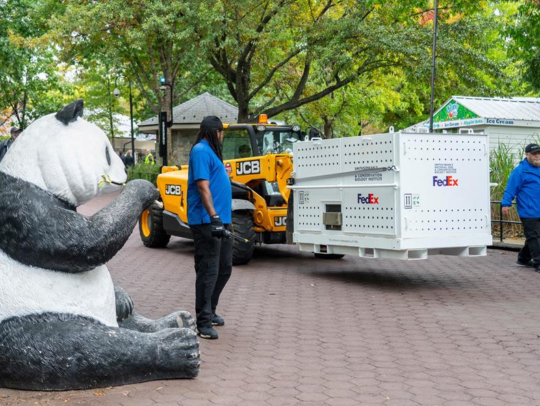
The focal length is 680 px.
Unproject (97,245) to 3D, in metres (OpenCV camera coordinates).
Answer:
(-1.07, 0.26, 4.20)

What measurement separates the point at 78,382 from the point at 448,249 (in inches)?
233

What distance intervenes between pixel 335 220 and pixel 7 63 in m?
16.2

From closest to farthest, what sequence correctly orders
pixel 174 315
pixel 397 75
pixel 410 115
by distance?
pixel 174 315
pixel 397 75
pixel 410 115

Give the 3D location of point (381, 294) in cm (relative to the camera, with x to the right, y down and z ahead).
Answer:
(141, 115, 856)

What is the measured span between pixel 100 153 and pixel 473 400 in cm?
300

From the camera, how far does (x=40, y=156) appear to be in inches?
170

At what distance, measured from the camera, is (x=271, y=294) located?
859 centimetres

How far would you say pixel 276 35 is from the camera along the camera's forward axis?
773 inches

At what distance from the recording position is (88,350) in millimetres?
4258

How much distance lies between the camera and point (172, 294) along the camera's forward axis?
27.9 ft

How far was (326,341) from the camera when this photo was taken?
20.3 ft

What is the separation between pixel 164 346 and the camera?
15.1ft

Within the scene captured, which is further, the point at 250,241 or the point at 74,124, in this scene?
the point at 250,241

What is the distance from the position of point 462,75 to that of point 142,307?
50.7 ft

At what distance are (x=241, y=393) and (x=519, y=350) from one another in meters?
2.67

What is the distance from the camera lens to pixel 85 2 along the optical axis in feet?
74.9

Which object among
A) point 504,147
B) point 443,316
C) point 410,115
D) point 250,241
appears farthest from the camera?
point 410,115

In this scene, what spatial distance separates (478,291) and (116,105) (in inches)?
1456

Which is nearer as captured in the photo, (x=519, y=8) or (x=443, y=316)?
(x=443, y=316)

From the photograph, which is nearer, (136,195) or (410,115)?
(136,195)

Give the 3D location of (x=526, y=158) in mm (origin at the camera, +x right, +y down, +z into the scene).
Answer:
(3965, -682, 10496)

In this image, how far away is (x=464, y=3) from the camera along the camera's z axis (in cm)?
1820
